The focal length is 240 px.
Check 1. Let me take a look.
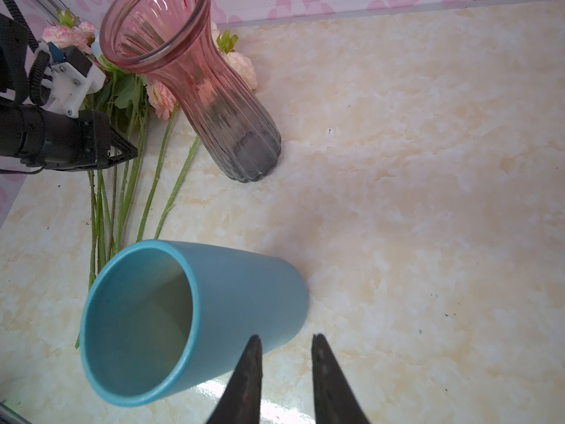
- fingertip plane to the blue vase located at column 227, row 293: 1.4 inches
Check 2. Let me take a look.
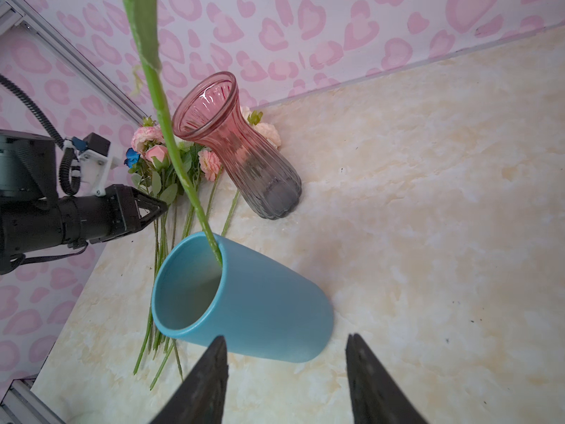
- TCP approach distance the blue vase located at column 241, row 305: 2.4 inches
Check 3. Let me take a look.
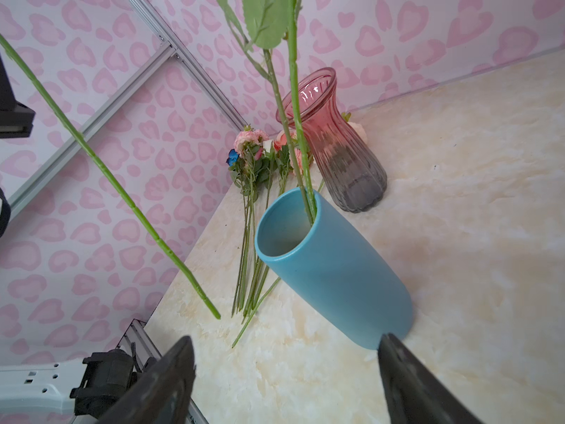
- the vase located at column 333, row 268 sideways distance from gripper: right 1.6 inches
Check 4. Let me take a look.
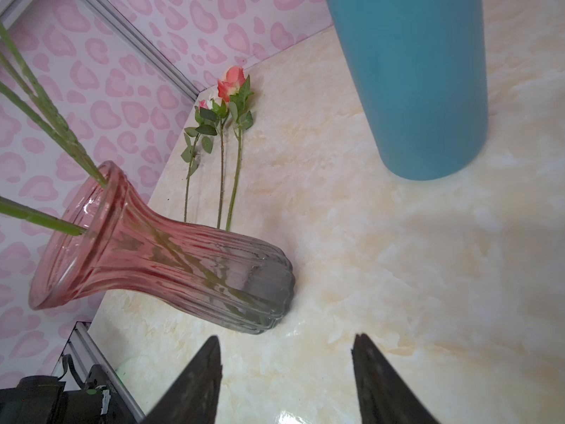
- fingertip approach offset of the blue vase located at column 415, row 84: 4.6 inches
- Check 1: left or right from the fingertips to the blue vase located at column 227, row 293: left
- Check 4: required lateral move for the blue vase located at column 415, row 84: right
